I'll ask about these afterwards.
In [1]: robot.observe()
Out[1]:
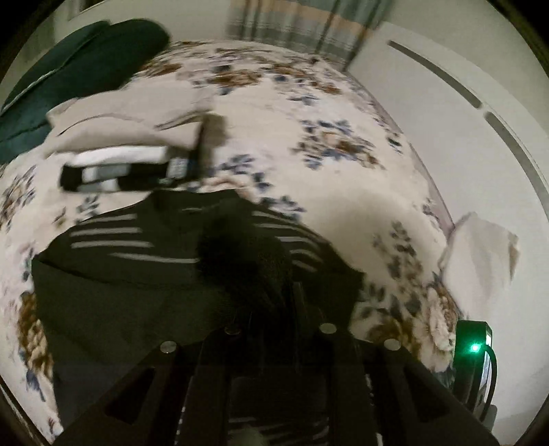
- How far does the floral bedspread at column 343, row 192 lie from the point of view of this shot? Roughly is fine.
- 344mm
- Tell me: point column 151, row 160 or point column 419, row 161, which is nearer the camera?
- Point column 151, row 160
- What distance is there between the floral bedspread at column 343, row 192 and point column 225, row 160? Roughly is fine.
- 205mm
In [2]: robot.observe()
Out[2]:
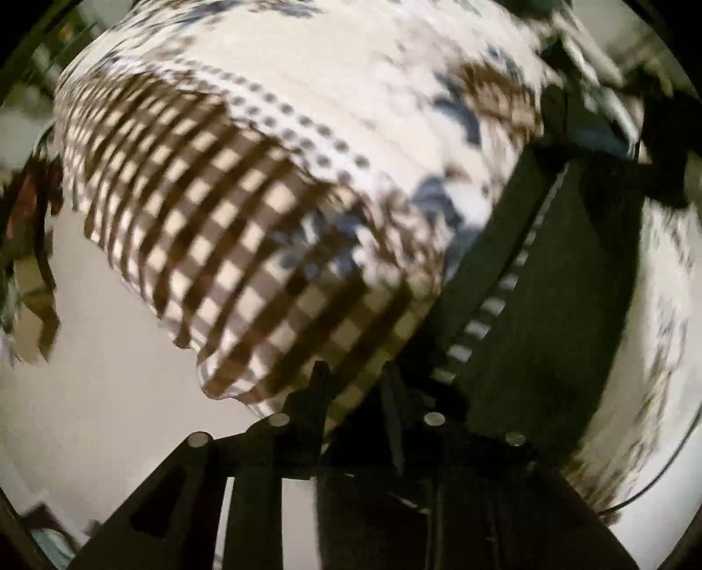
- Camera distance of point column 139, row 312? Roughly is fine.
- 240mm
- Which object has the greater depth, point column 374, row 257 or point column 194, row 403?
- Point column 194, row 403
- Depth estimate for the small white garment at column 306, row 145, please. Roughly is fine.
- 163mm
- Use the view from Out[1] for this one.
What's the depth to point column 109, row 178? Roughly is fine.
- 245mm
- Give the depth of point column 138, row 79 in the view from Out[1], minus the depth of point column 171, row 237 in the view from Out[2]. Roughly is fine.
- 261mm
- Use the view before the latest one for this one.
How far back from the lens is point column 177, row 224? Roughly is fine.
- 258mm
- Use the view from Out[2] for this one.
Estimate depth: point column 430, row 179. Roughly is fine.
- 166mm
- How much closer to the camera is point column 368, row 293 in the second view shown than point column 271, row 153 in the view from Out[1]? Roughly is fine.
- 188mm
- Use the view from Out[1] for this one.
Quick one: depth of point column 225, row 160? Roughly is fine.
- 323mm
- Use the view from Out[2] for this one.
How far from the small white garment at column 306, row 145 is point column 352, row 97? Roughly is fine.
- 58mm
